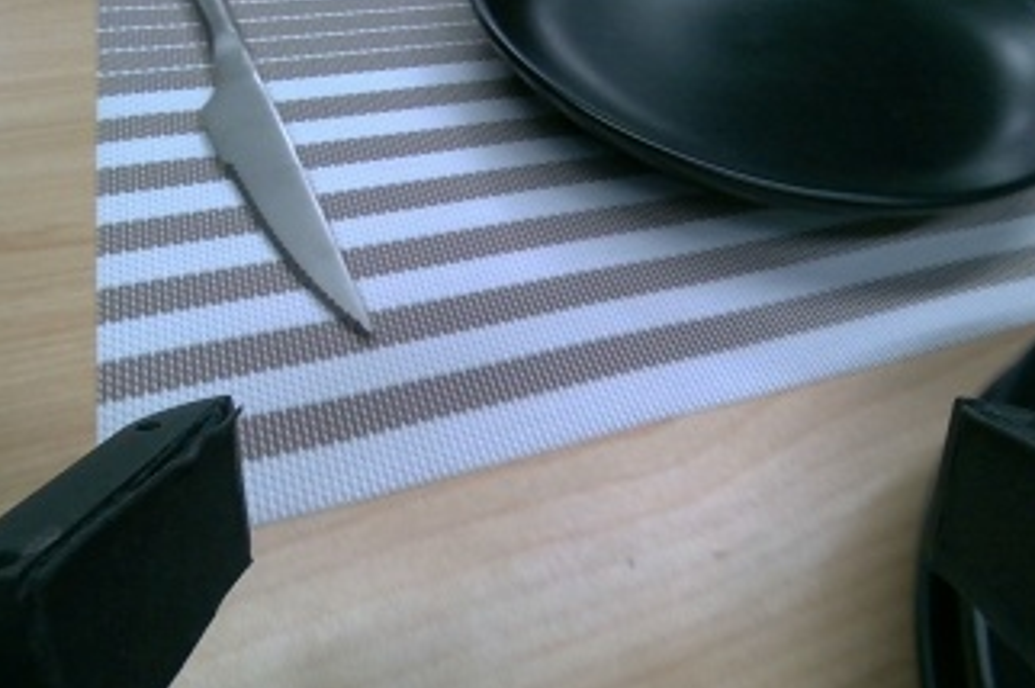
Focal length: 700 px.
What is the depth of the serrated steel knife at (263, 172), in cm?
19.5
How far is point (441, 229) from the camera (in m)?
0.191
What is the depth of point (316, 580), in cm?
13.4
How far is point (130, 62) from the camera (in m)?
0.218
